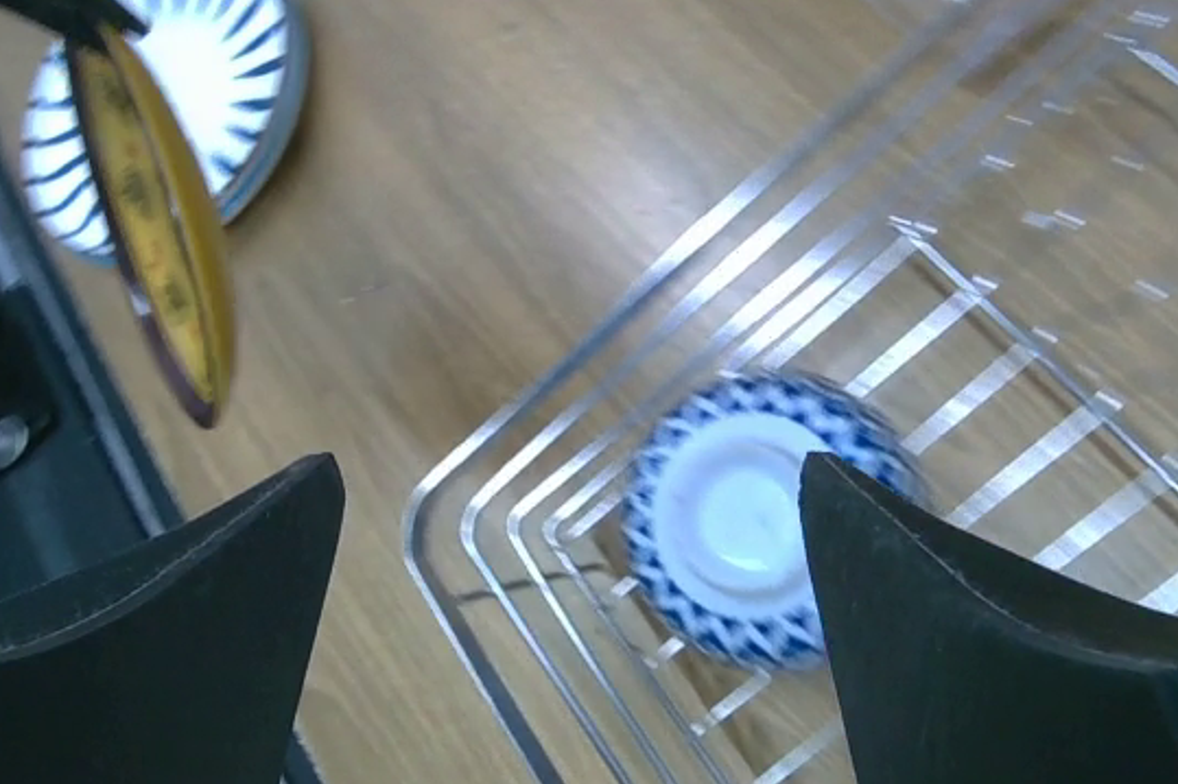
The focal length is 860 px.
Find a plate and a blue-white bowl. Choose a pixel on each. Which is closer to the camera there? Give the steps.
Plate: pixel (226, 49), depth ≈ 49.9 cm
Blue-white bowl: pixel (715, 547), depth ≈ 28.3 cm
Compare the depths: 28.3 < 49.9
Closer: blue-white bowl
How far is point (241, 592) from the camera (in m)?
0.109
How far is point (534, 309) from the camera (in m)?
0.416
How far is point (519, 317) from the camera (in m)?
0.418
